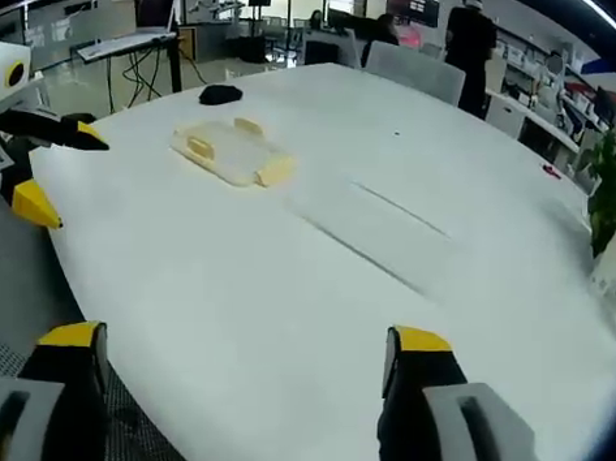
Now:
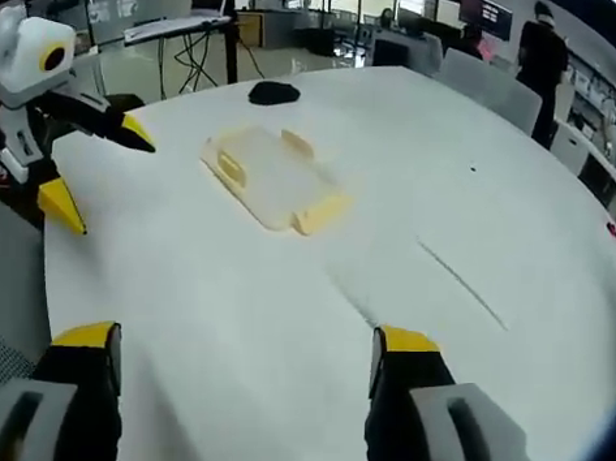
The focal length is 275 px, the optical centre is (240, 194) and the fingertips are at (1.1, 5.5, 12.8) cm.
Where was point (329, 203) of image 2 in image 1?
[283, 164]
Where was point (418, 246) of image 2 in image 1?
[360, 189]
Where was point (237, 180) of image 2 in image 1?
[206, 155]
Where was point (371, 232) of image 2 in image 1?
[319, 181]
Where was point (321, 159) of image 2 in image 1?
[269, 137]
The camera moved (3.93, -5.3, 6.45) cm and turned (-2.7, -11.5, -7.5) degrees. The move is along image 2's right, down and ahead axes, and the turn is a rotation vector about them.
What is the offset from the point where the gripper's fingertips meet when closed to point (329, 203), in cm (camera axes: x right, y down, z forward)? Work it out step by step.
Same point in image 1: (283, 164)
Lens distortion: small
Corrected for the turn = (283, 164) rotated by (2.7, 11.5, 7.5) degrees = (347, 159)
Parallax in y = 159 - 203 = -44 px
Pixels from centre = 159 - 194 = -35 px
Depth = (focal length · move down - pixels from centre · move ahead) / parallax = (275 · (-5.3) - (-35) · 6.45) / (-44) = (-1457.5 - (-225.75)) / (-44) = -1231.75 / (-44) = 28.0 cm
Right of the camera ≈ 9.3 cm
Down from the camera ≈ 1.0 cm
From the fingertips = (right, down, depth) - fingertips = (9.3, 1.0, 28.0) - (1.1, 5.5, 12.8) = (8.2, -4.5, 15.2) cm
Between the fingers? no
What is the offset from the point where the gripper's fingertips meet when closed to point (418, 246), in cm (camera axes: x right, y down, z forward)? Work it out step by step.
Same point in image 1: (360, 189)
Lens distortion: too large to triangulate
Estimated depth ≈ 23.2 cm
Right of the camera ≈ 17.9 cm
Down from the camera ≈ 5.3 cm
From the fingertips = (right, down, depth) - fingertips = (17.9, 5.3, 23.2) - (1.1, 5.5, 12.8) = (16.8, -0.2, 10.4) cm
Between the fingers? no
